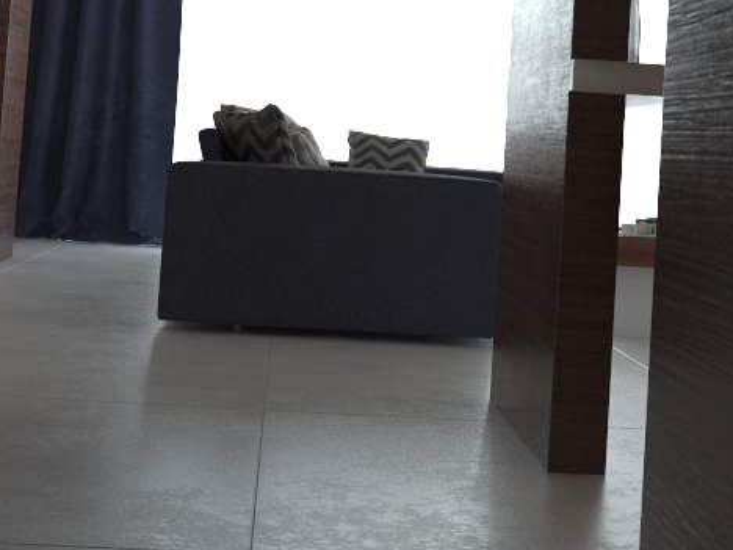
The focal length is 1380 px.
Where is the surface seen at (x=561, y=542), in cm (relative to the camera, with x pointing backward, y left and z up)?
(-214, -29, -40)

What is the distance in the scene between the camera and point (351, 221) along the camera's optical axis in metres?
4.14

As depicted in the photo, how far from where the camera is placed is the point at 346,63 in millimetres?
7439

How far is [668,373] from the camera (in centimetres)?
184

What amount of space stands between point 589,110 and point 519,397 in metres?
0.68

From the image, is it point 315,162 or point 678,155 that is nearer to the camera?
point 678,155

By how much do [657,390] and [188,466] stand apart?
3.07 ft

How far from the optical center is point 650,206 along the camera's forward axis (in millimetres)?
7544

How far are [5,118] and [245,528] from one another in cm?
400

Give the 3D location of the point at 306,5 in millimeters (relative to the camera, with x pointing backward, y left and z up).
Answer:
(-7374, 328, 1451)

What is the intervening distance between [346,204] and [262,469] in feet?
5.71

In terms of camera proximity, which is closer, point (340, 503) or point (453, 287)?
point (340, 503)

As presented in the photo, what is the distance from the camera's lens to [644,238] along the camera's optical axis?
4610 millimetres

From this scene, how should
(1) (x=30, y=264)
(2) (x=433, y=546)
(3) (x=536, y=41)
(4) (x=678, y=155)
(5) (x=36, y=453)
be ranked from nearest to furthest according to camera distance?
(4) (x=678, y=155)
(2) (x=433, y=546)
(5) (x=36, y=453)
(3) (x=536, y=41)
(1) (x=30, y=264)

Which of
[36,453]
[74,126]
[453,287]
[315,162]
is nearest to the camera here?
[36,453]

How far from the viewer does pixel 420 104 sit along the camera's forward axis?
7.48 m

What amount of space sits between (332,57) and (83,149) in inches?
55.7

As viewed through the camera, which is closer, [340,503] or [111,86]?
[340,503]

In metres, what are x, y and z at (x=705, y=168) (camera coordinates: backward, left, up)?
(-1.69, -0.42, 0.13)

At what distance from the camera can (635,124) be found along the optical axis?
7.52m

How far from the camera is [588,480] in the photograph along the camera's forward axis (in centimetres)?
257

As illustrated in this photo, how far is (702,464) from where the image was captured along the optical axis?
1.68 metres

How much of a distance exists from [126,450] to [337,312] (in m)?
1.64
